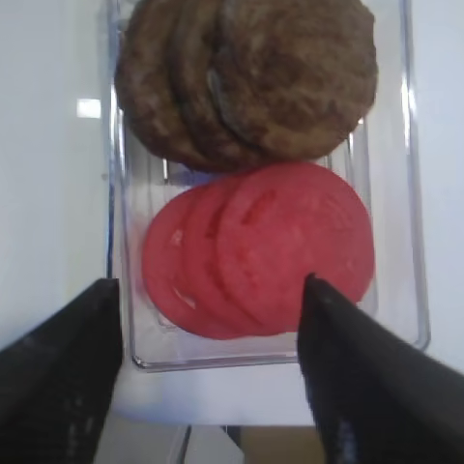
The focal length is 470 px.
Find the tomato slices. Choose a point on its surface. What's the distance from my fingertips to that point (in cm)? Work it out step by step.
Where the fingertips would meet: pixel (210, 348), depth ≈ 11.9 cm
Tomato slices: pixel (261, 247), depth ≈ 23.2 cm
Forward = object depth − fingertip depth = 23.2 − 11.9 = 11.3 cm
Right of the fingertips ≈ 2.5 cm
Down from the fingertips ≈ -1.8 cm
Straight-line distance = √(forward² + right² + down²) = √(11.3² + 2.5² + (-1.8)²) = 11.7 cm
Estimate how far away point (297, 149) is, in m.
0.217
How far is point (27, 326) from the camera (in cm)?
26.3
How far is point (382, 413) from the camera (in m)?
0.069
